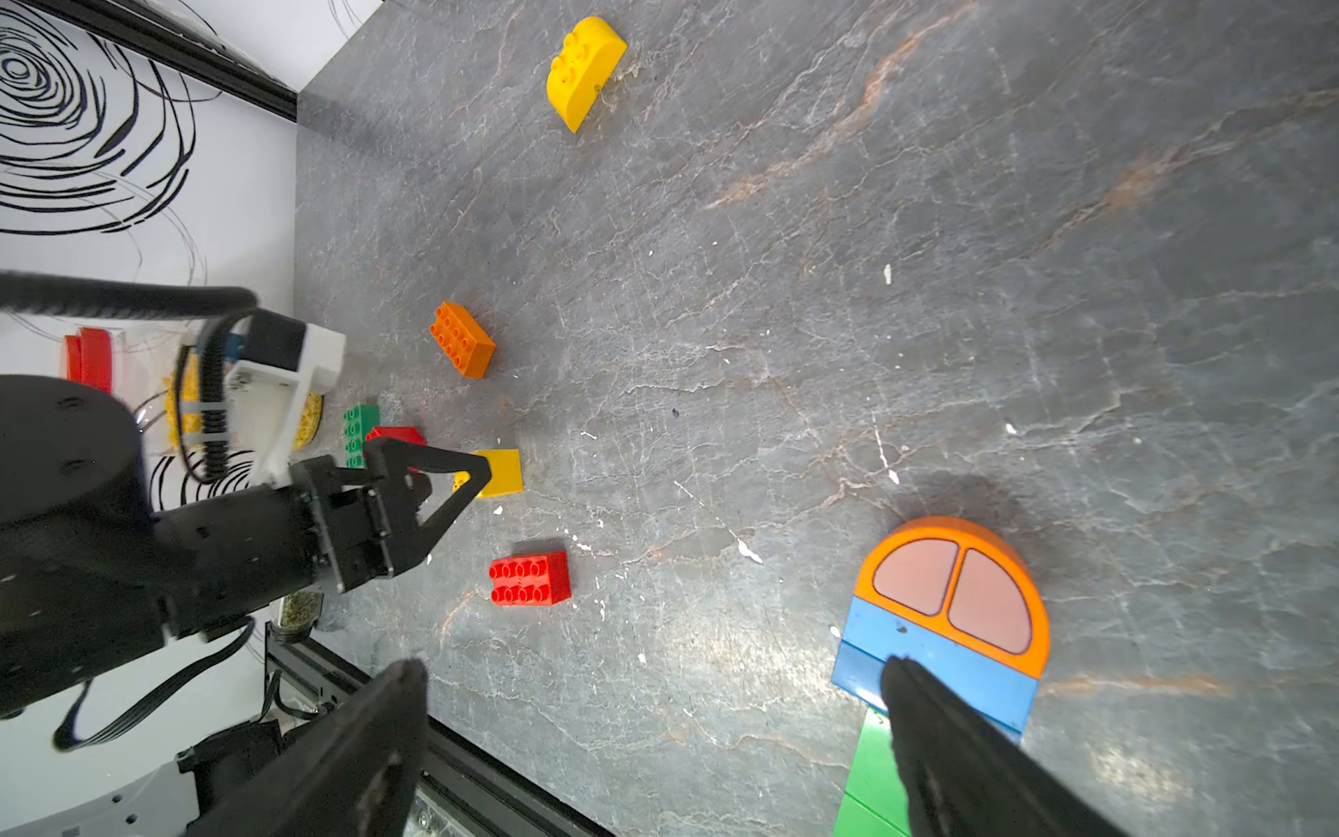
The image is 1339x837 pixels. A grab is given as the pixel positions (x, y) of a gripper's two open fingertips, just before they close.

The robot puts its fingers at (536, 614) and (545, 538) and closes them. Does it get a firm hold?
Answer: Yes

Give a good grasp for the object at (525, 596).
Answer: [[530, 537], [538, 615]]

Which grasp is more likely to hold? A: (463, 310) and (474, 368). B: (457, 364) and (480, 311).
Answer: B

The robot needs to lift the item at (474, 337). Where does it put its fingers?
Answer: [[471, 393], [474, 296]]

